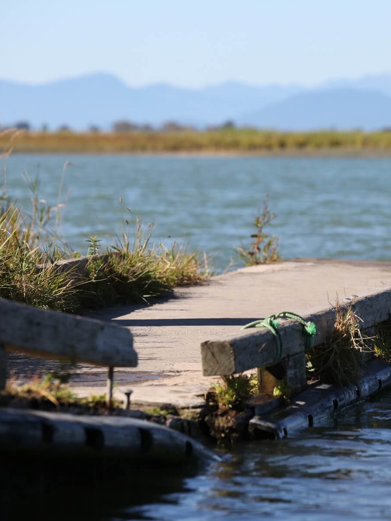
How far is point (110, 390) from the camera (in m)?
10.81
